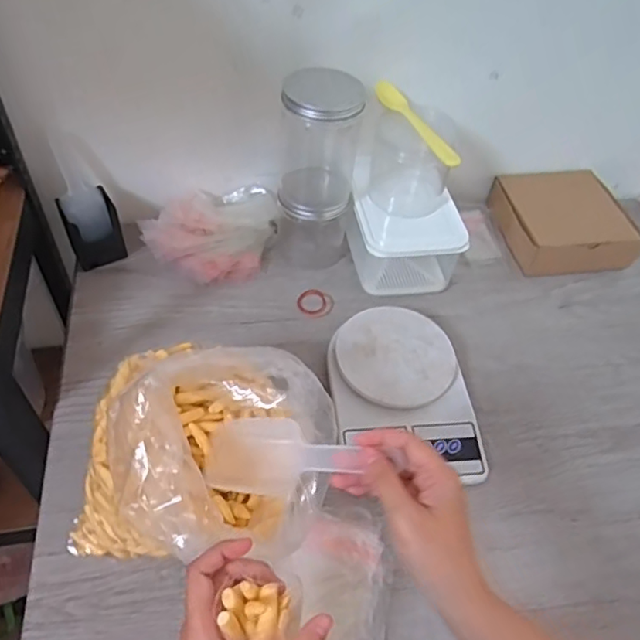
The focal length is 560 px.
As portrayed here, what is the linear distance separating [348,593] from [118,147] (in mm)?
579

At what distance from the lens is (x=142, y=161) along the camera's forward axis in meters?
0.729

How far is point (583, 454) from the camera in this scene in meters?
0.607

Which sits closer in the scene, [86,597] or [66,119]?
[86,597]

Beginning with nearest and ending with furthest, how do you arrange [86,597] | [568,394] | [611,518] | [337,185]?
[86,597]
[611,518]
[568,394]
[337,185]

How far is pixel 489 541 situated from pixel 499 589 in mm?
42

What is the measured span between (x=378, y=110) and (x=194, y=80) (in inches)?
8.84

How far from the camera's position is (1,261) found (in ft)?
1.955

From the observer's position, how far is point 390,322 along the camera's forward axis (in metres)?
0.666

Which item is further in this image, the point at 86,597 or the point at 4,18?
the point at 4,18

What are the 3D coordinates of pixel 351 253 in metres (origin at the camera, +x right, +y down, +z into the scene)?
(0.043, -0.091, 0.776)

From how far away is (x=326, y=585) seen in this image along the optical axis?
1.618 feet

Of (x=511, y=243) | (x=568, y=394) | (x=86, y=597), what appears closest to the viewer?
(x=86, y=597)

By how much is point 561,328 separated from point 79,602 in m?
0.618

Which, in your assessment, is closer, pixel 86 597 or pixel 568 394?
pixel 86 597

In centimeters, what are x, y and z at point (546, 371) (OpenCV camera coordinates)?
(27.4, 6.2, 67.9)

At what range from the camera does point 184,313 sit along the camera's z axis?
0.690 m

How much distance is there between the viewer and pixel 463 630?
0.333 m

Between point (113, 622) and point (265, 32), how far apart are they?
0.604 m

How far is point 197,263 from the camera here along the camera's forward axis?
2.364 ft

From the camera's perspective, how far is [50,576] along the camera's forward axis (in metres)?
0.495

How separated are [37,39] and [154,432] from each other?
1.599ft

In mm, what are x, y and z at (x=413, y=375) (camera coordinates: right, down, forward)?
(103, 61, 619)
